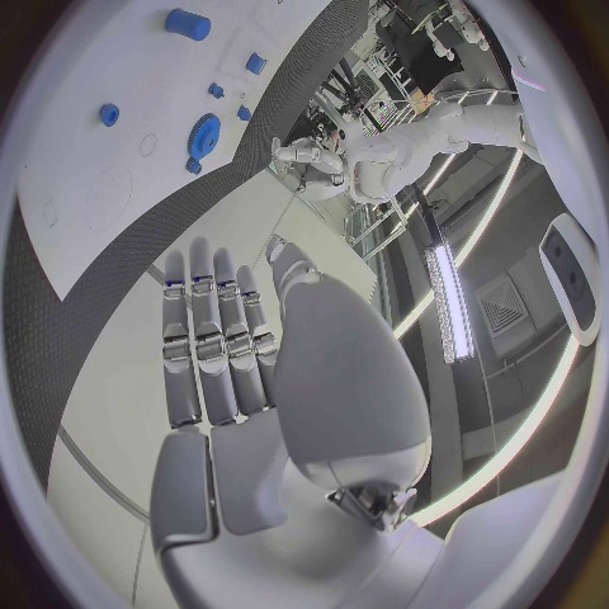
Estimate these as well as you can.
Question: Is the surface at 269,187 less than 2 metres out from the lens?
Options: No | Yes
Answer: Yes

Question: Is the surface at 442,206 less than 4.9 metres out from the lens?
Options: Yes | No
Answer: Yes

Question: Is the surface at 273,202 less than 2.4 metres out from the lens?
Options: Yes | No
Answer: Yes

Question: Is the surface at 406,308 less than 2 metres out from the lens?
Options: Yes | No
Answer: No

